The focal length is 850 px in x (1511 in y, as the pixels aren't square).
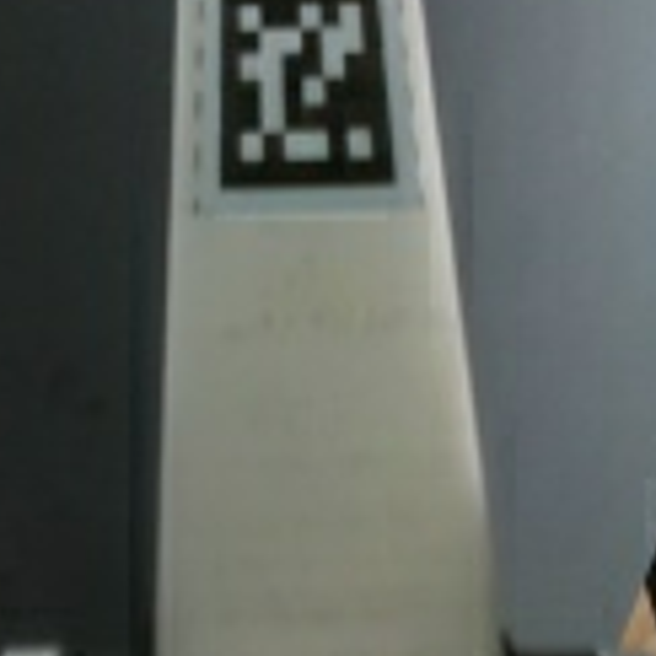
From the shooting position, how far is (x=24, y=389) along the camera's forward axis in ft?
0.97

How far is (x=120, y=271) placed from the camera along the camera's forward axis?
0.28 metres

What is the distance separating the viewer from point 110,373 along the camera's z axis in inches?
11.85

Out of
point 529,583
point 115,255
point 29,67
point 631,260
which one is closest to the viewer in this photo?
point 29,67

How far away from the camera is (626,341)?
344 mm

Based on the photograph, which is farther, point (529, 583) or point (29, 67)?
point (529, 583)

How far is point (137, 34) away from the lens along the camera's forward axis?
0.816 feet

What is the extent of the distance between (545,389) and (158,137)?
170 millimetres

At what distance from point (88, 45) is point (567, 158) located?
163 mm

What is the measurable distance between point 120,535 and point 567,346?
18.0 centimetres

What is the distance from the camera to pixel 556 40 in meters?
0.28

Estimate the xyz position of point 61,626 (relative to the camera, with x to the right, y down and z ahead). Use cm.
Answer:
(-11.1, 7.0, 35.3)

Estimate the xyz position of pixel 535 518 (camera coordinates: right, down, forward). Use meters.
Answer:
(0.090, 0.046, 0.380)

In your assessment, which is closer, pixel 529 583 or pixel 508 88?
pixel 508 88

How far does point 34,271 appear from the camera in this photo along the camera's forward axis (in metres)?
0.28

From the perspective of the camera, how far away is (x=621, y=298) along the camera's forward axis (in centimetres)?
33.3

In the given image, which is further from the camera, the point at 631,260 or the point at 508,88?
the point at 631,260

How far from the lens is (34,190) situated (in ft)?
0.87

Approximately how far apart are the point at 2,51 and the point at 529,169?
0.17 m

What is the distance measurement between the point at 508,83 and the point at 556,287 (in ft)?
0.20

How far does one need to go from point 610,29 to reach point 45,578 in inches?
9.46

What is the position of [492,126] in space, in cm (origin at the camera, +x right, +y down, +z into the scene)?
(5.5, -3.8, 28.8)

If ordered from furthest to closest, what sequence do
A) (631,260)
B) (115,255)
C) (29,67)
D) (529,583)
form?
(529,583) → (631,260) → (115,255) → (29,67)
